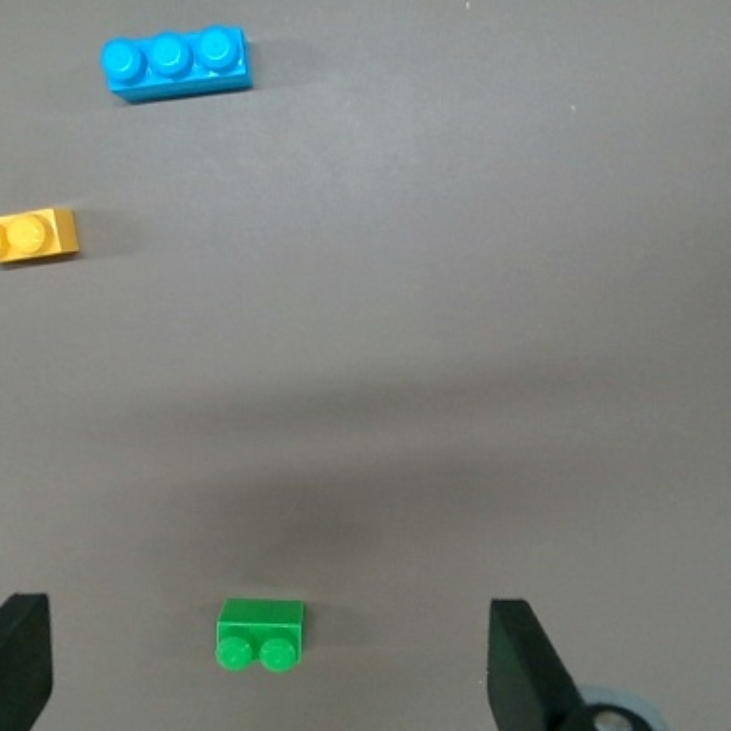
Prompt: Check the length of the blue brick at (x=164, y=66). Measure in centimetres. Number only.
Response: 9.2

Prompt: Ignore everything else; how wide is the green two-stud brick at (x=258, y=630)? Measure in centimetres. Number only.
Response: 4.4

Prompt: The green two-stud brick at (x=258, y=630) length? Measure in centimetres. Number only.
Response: 6.2

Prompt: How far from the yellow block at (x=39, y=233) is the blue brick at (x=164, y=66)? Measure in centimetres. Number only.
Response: 13.9

